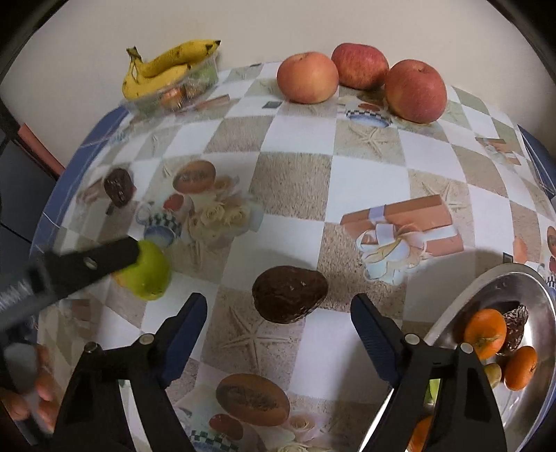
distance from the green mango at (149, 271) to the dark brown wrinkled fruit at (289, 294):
10.3 cm.
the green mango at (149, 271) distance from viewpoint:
13.6 cm.
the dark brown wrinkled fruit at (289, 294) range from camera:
11.6 cm.
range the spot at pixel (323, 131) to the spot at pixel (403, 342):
19.0 cm.
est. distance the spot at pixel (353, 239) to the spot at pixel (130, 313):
20.5 cm.
